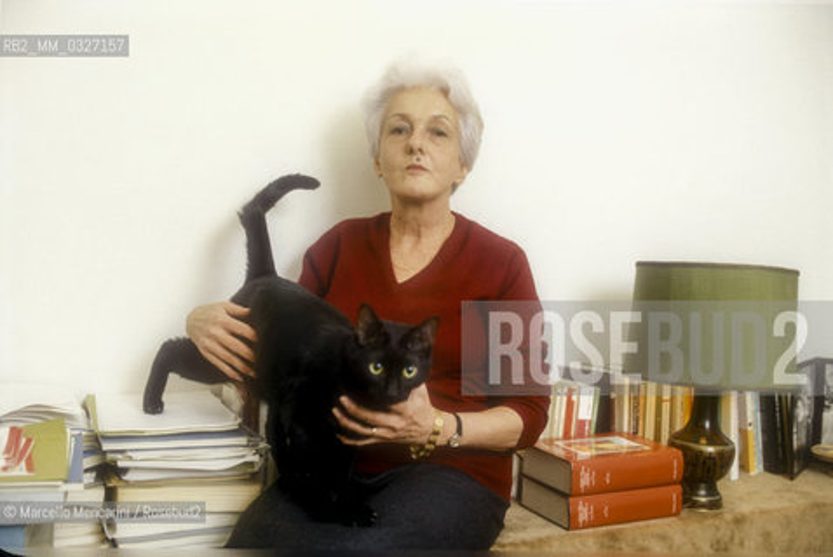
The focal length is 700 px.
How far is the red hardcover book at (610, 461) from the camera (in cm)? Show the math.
Opposite edges: (518, 472), (682, 456)
Actual span ≈ 30.1 cm
Span in the image = √((682 - 518)² + (472 - 456)²) = 165 px
Distance from the camera = focal length × actual span / span in the image = 700 × 30.1 / 165 = 127.7 cm
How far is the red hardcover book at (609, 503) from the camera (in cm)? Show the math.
Opposite edges: (519, 501), (681, 510)
Actual span ≈ 29.4 cm
Span in the image = √((681 - 519)² + (510 - 501)²) = 162 px
Distance from the camera = focal length × actual span / span in the image = 700 × 29.4 / 162 = 127.0 cm
